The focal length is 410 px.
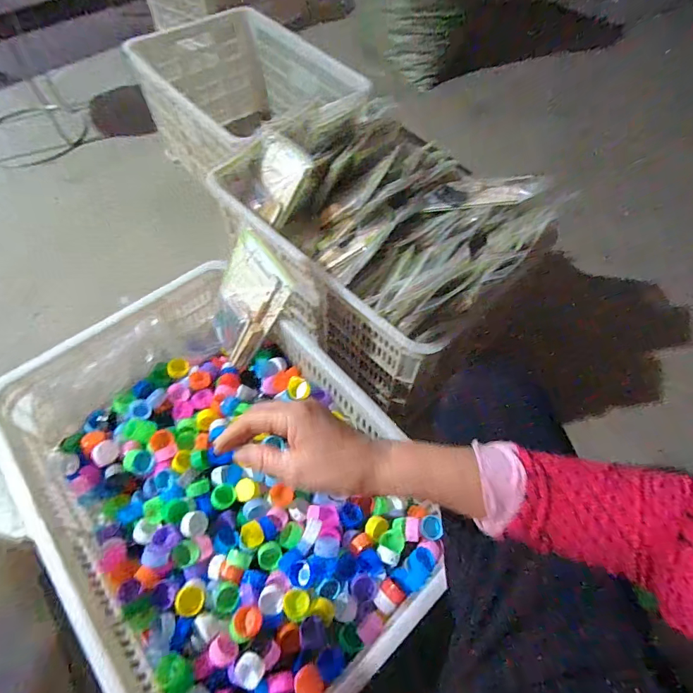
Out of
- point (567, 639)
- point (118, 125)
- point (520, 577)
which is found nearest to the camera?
point (567, 639)

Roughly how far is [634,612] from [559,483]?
0.155 m

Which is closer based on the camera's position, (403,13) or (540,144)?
(540,144)

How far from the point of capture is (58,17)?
1277 mm

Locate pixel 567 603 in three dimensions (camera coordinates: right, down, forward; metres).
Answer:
(0.206, 0.240, 0.384)

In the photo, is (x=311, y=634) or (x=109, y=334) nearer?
(x=311, y=634)

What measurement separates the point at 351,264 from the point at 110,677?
0.604 metres

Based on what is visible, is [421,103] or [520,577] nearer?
[520,577]

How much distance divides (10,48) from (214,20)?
616 mm

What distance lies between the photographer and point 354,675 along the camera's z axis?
17.28 inches

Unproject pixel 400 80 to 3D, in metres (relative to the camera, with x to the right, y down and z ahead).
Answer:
(0.242, -1.205, 1.856)

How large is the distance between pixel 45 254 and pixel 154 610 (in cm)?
132.3

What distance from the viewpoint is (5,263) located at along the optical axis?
1338 mm

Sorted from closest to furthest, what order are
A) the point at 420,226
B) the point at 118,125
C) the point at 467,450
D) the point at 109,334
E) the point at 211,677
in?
the point at 467,450, the point at 211,677, the point at 109,334, the point at 420,226, the point at 118,125

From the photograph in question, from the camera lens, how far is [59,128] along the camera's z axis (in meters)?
1.275

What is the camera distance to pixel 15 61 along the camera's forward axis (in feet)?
4.053

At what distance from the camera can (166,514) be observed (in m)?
0.567

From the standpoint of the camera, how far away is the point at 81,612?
45.4 centimetres

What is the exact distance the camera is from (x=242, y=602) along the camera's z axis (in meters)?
0.529

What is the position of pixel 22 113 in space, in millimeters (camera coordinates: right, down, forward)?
(-989, -713, 1255)

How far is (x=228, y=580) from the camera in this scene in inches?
21.28

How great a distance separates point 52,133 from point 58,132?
19 mm

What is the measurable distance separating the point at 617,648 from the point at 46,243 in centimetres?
170.8
